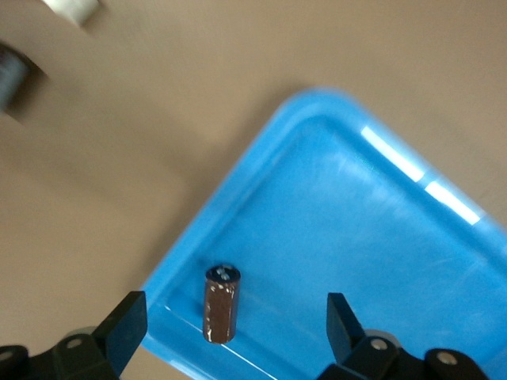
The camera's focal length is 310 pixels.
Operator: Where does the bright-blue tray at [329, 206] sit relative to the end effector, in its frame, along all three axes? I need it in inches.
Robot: Shift 2.8 inches right, 1.7 inches up and 3.8 inches forward.
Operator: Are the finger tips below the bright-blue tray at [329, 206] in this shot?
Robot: Yes.
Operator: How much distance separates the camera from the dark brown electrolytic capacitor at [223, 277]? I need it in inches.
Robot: About 9.8 inches from the camera.
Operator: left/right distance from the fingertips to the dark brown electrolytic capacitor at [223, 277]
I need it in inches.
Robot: It comes to 0.7 inches left.
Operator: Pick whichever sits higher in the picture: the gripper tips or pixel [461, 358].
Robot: The gripper tips are higher in the picture.
